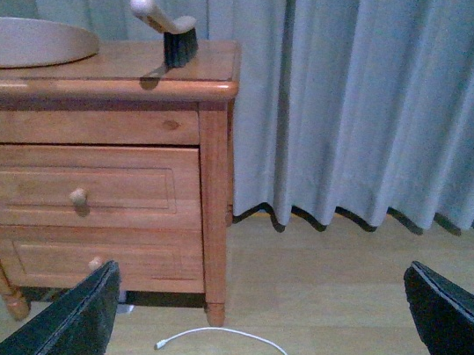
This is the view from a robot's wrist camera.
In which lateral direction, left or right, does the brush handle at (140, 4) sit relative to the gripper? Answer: left
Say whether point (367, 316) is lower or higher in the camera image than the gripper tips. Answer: lower
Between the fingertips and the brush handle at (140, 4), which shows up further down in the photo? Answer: the fingertips
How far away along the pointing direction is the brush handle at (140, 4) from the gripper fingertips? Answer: ~423 mm
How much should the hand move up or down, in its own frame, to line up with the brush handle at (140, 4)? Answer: up: 59 mm
